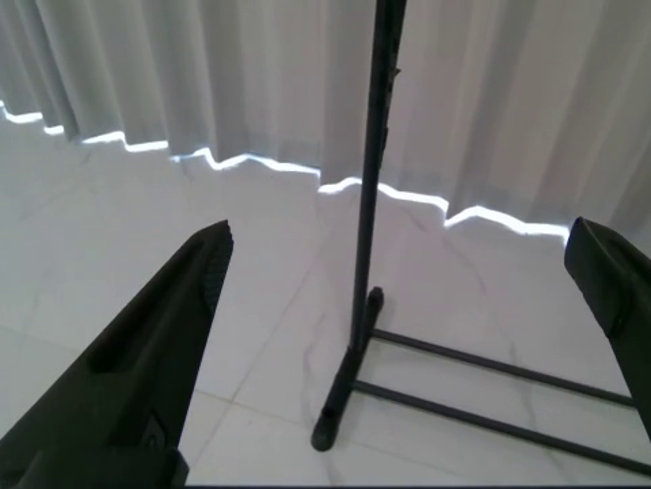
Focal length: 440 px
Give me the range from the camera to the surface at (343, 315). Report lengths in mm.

The depth of the surface at (343, 315) is 1033 millimetres.

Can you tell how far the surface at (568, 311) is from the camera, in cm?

Along the camera's viewing axis, the surface at (568, 311) is 106.5 centimetres out.

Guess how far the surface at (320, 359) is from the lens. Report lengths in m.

The distance between the lens and the surface at (320, 359) is 0.940 metres.

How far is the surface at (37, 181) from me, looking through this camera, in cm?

The distance from the camera to the surface at (37, 181) is 140.5 centimetres.

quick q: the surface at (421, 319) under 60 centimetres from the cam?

No

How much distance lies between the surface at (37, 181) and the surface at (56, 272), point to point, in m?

Going straight from the surface at (37, 181) to the surface at (56, 272) covers 0.443 metres.

